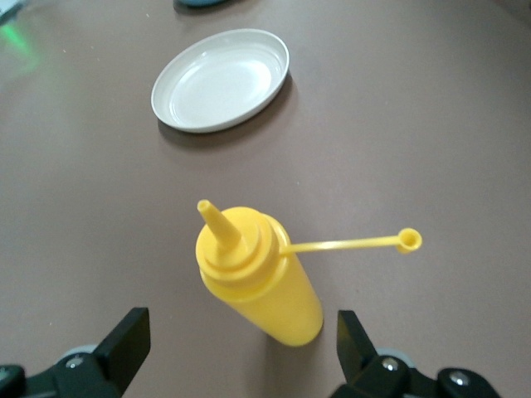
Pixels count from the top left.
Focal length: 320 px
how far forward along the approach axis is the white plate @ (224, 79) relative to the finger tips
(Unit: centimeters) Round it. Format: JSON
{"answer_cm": 32}

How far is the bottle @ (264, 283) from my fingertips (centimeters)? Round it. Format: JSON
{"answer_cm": 3}

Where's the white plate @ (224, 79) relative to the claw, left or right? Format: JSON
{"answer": "left"}

